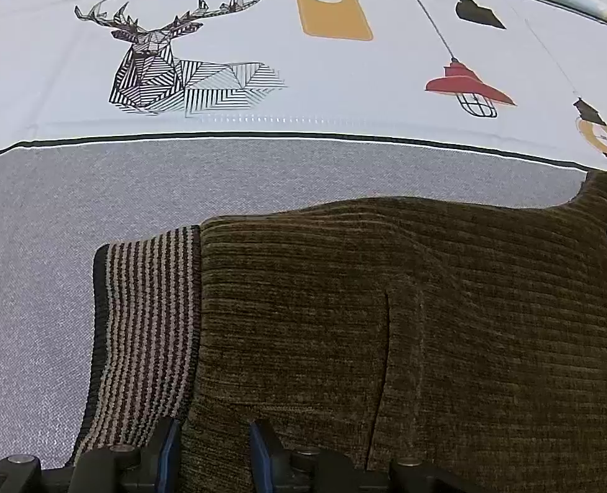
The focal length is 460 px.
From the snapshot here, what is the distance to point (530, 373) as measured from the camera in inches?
7.59

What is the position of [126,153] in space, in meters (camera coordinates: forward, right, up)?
(0.278, -0.110, 0.062)

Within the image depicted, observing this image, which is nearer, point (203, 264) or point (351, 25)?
point (203, 264)

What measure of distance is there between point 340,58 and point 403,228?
7.80 inches

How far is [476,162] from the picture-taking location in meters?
0.301

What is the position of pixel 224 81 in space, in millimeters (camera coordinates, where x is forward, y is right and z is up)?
(323, -53, 122)

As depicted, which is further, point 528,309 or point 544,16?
point 544,16

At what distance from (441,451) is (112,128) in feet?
0.902

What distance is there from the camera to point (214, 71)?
33.0 cm

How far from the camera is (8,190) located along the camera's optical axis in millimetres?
256

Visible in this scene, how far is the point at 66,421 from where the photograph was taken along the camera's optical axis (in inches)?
7.24

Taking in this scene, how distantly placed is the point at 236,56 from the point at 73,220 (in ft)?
0.607

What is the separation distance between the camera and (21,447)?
0.174m

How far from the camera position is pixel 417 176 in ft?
0.940

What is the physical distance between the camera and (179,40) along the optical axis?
35.4 cm

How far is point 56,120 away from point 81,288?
14.8 centimetres

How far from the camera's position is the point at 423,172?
0.949 feet

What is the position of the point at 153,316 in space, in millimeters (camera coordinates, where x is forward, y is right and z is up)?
(161, -54, -25)

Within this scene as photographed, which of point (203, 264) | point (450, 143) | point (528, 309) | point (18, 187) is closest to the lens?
point (203, 264)

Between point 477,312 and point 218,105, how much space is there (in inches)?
8.42

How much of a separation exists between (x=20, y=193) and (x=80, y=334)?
0.378ft

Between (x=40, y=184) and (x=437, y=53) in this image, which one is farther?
(x=437, y=53)

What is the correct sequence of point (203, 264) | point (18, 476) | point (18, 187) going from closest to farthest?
1. point (18, 476)
2. point (203, 264)
3. point (18, 187)
